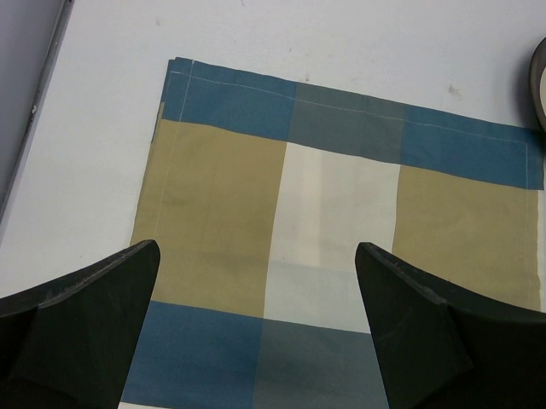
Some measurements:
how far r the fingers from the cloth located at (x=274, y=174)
Roughly 22.8 centimetres.
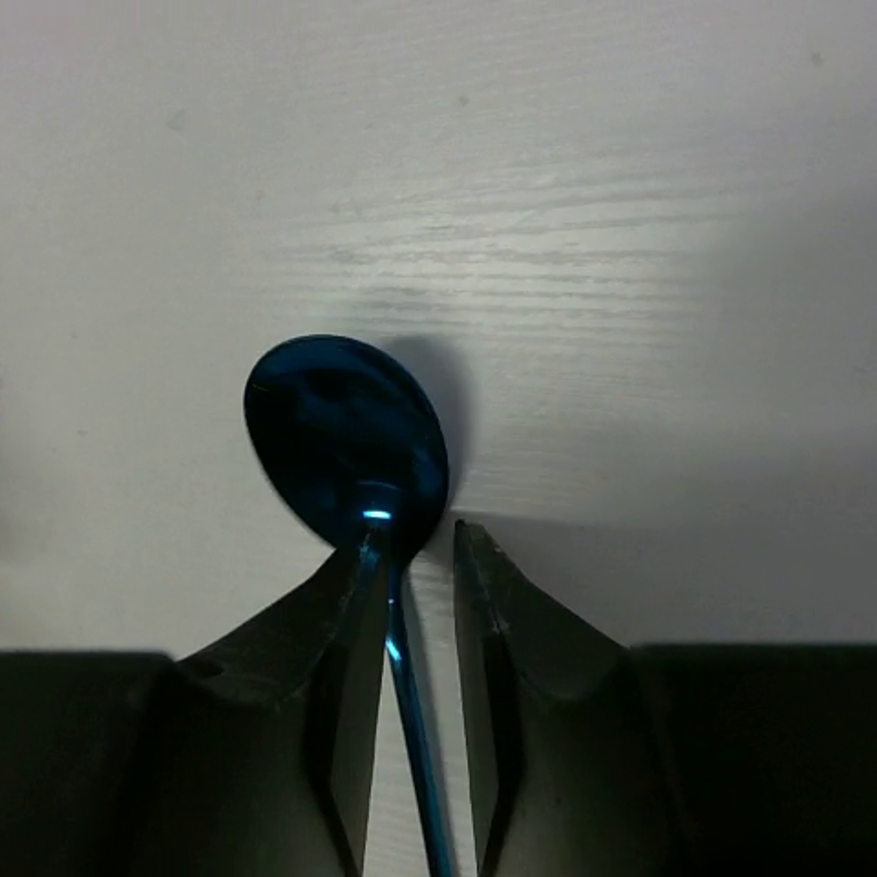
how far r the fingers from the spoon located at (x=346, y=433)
Roughly 2.7 centimetres.
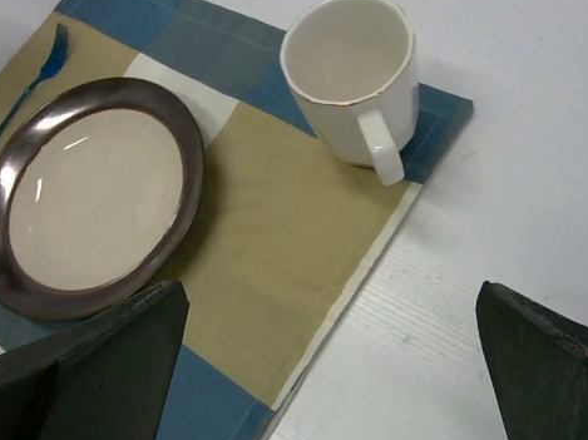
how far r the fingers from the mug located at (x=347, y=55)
Roughly 23.6 centimetres.
